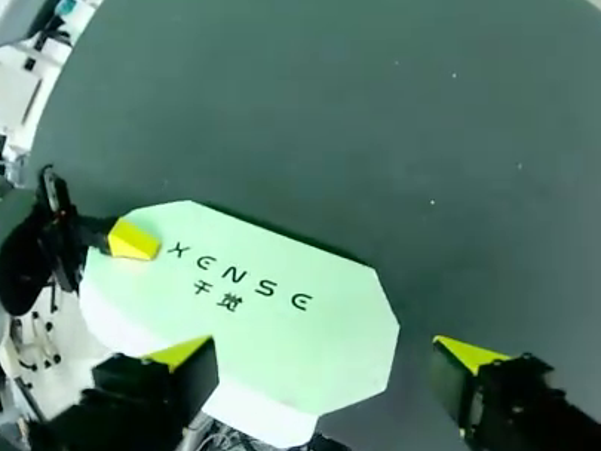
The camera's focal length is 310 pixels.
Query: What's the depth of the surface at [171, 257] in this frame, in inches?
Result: roughly 9.4 in
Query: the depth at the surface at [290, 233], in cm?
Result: roughly 31.2 cm
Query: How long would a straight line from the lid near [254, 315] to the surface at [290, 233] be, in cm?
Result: roughly 12.3 cm
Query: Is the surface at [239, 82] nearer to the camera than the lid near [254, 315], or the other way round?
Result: the lid near [254, 315]
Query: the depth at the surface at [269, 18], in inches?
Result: roughly 13.0 in
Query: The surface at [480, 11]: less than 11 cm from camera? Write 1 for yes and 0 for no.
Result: 0
